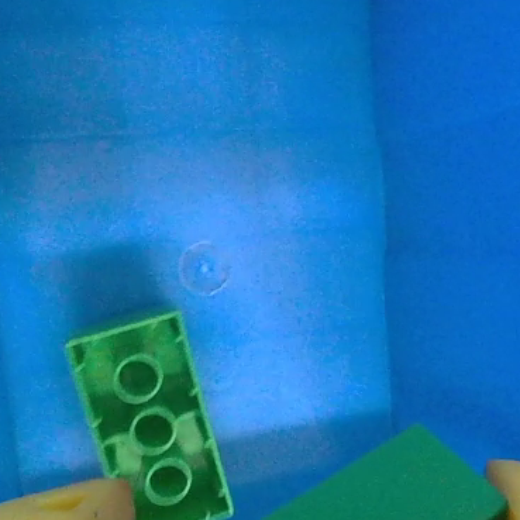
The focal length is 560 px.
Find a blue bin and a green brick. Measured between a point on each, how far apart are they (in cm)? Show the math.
Blue bin: at (433, 171), depth ≈ 16.2 cm
Green brick: at (135, 378), depth ≈ 15.0 cm
Gap in the image plane ≈ 10.3 cm
Depth gap = 16.2 − 15.0 = 1.2 cm
Straight-line distance = √(gap in the image plane² + depth gap²) = √(10.3² + 1.2²) = 10.4 cm
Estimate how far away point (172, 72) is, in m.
0.167
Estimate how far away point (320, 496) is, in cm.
7.8
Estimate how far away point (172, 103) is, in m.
0.168
